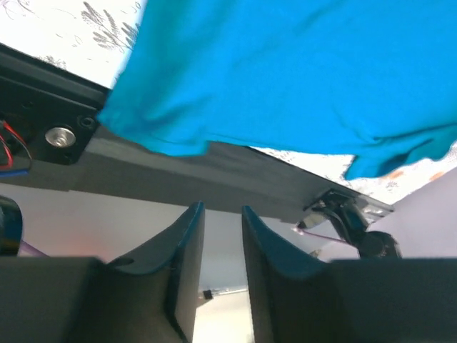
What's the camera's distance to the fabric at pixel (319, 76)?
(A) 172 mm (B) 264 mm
B
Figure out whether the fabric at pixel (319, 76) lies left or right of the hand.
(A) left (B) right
B
